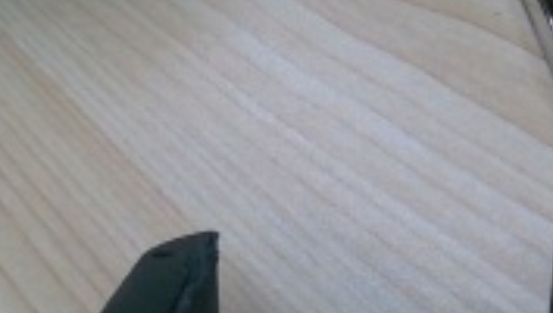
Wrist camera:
### Camera distance of the spot at (185, 189)?
[A] 262 mm
[B] 537 mm
[C] 128 mm
[D] 1103 mm
[C] 128 mm

### Please tell me the depth of the spot at (338, 245) as seen from the camera.
[A] 70 mm
[B] 118 mm
[B] 118 mm

### How far apart, point to point, are the spot at (548, 161) and the spot at (185, 189)?
[A] 21 mm
[B] 38 mm
[C] 68 mm
[D] 12 mm
[C] 68 mm

